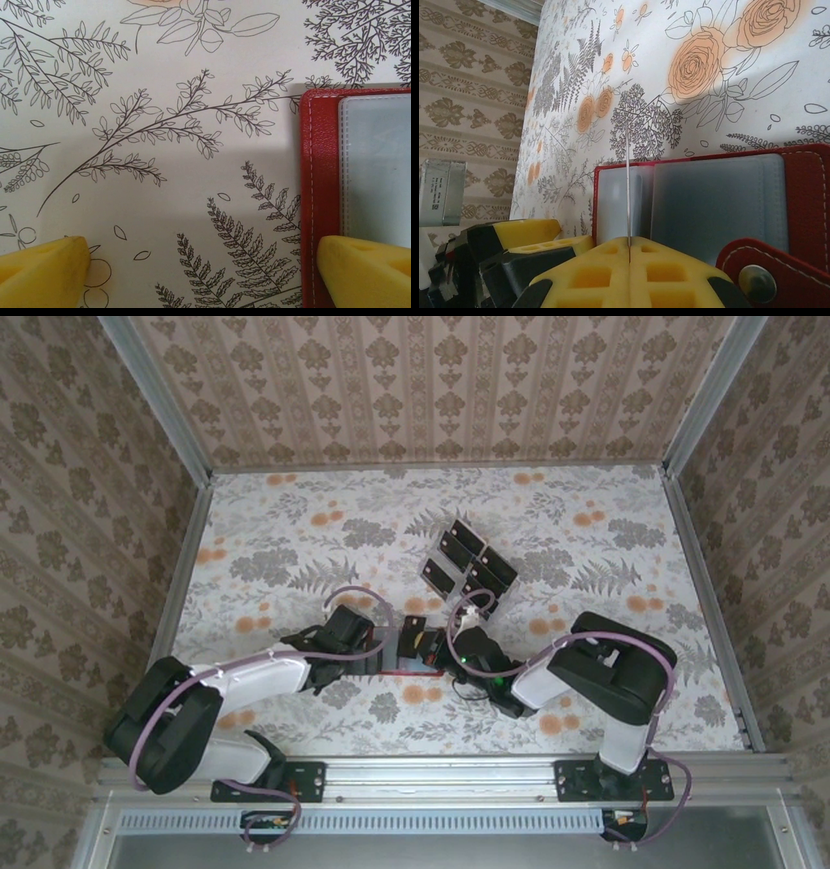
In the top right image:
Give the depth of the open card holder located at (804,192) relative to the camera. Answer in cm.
About 7.9 centimeters.
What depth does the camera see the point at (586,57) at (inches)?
About 11.3 inches.
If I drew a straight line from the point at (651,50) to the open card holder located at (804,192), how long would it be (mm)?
About 137 millimeters.
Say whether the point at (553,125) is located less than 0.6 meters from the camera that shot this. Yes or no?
Yes.
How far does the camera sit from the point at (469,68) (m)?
About 0.587 meters.
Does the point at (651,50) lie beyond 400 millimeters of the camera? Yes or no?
No.
